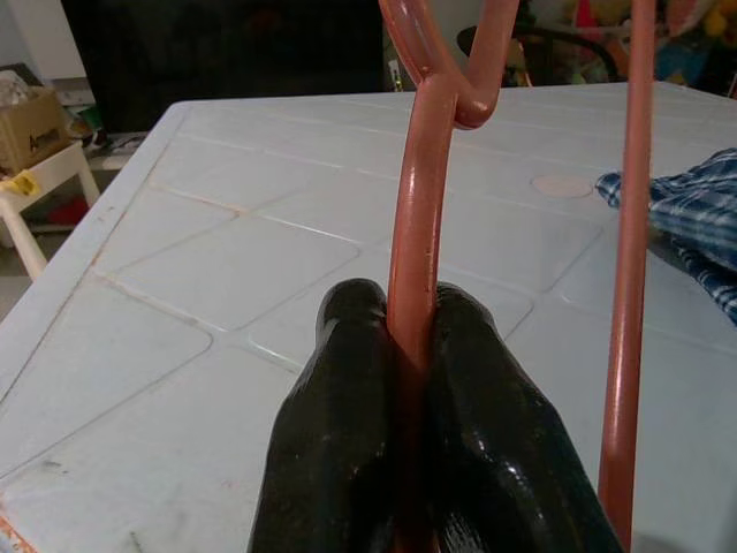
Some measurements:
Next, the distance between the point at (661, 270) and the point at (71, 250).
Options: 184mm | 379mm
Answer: 379mm
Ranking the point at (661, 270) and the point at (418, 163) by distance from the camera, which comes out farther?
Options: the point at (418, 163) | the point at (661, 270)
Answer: the point at (661, 270)
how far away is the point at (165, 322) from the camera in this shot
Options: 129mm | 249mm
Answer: 249mm
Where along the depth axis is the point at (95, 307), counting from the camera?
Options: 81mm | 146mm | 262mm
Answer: 262mm
